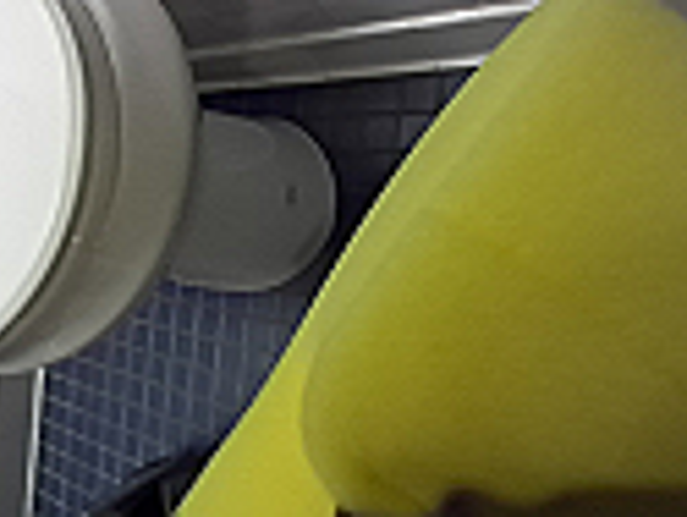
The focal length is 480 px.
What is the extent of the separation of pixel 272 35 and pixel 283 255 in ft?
0.932

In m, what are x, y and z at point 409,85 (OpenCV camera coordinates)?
(0.087, -0.232, 0.651)

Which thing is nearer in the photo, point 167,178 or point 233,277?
point 167,178

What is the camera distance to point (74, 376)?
3.104 ft

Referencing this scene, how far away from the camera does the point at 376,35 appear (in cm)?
58.0

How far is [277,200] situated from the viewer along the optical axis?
58.6 centimetres

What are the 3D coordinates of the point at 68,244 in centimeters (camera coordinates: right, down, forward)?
(-16.0, -0.8, 26.8)

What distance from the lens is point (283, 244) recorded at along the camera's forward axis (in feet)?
2.046

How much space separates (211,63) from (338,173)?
25.9 cm

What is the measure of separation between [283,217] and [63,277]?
33.9 centimetres

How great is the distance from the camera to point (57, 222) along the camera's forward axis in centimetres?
25.9

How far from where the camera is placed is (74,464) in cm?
94.2

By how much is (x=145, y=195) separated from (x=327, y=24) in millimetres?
377

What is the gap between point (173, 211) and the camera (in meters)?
0.311

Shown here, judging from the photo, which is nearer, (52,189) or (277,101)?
(52,189)

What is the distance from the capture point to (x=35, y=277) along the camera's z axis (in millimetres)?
268

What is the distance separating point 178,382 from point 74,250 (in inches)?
23.88

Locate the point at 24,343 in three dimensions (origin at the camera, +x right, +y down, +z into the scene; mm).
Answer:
(-220, 59, 316)

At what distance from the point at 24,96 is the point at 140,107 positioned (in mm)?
65

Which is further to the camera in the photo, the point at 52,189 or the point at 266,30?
the point at 266,30

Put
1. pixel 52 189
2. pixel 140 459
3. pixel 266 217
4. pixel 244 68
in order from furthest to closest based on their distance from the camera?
pixel 140 459 > pixel 244 68 > pixel 266 217 > pixel 52 189

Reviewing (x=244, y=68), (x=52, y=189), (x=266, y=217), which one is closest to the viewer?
(x=52, y=189)

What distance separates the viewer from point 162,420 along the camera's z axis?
0.839 m
